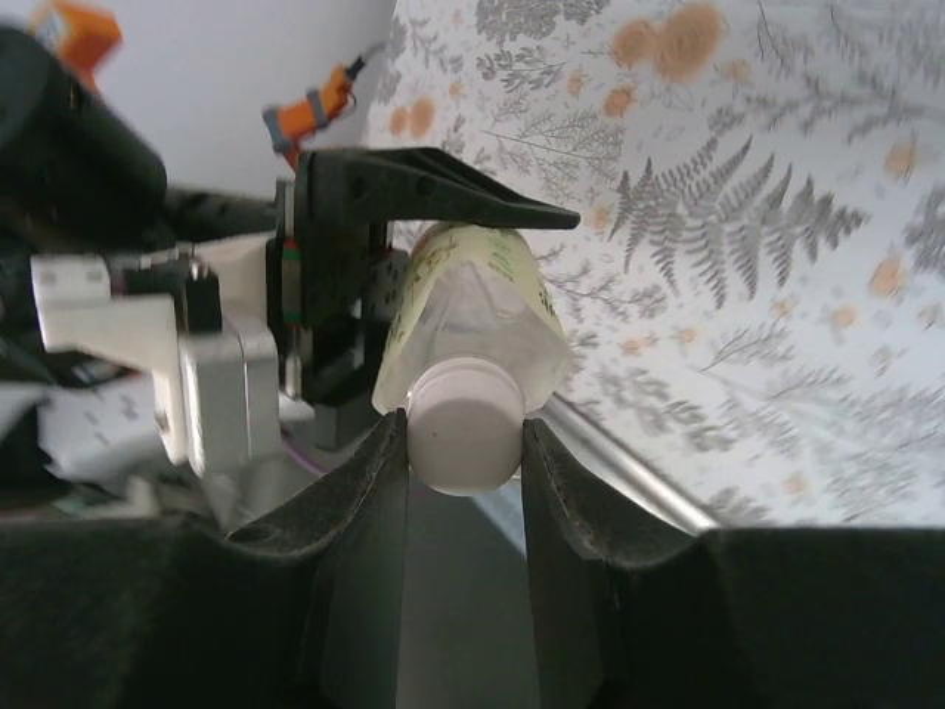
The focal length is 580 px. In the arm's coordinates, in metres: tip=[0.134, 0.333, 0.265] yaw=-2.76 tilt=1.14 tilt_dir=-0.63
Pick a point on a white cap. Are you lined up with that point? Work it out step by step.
White cap: at (464, 402)
Spot straight below the gripper: (823, 391)
Error right in the image ~ 0.010 m, ignoring height (the point only appears left of the landing spot because of the viewpoint)
Error up in the image ~ 0.008 m
Image right, in the arm's axes = (cos(yaw), sin(yaw)) = (cos(-2.76), sin(-2.76)) = (-0.928, -0.372)
Image up, in the arm's axes = (-sin(yaw), cos(yaw)) = (0.372, -0.928)
Move = error right * image right + error up * image up = 0.010 * (-0.928, -0.372) + 0.008 * (0.372, -0.928) = (-0.006, -0.011) m
Target = tip + move = (0.134, 0.333) + (-0.006, -0.011) = (0.128, 0.322) m
Length of the move = sqrt((-0.006)**2 + (-0.011)**2) = 0.013 m
Lined up (within 0.02 m)? 0.013 < 0.02, so yes
